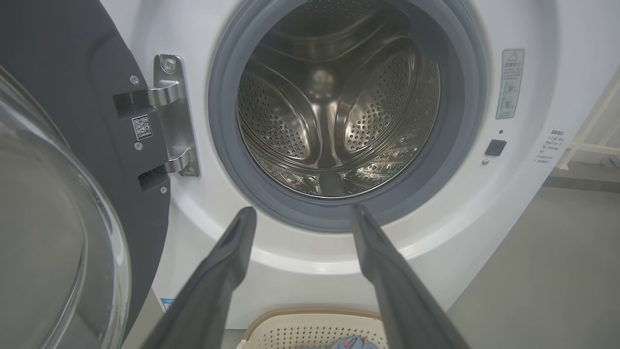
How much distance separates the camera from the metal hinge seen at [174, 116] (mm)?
251
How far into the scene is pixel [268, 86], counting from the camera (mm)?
556
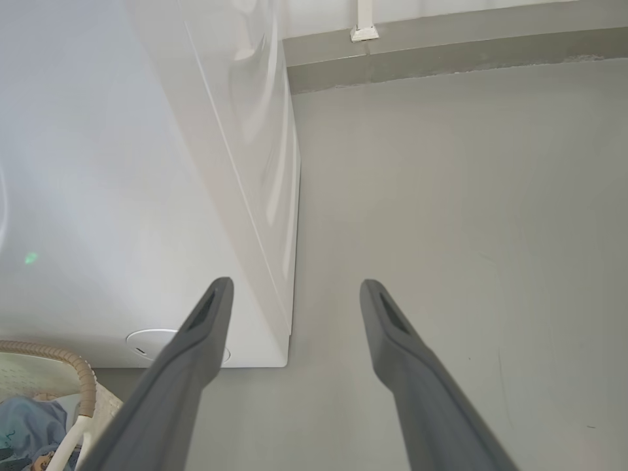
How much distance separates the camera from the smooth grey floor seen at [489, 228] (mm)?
487
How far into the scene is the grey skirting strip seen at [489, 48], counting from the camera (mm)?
793
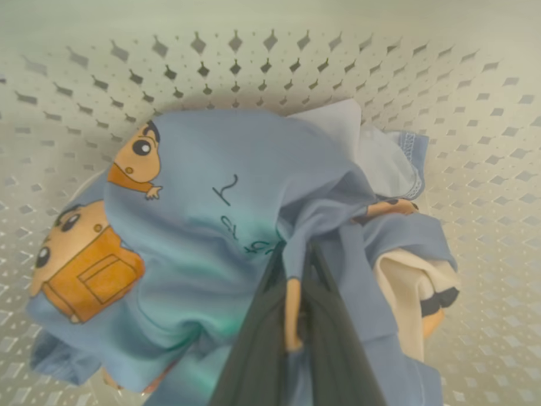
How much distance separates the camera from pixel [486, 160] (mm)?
135
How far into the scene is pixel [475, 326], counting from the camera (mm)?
169
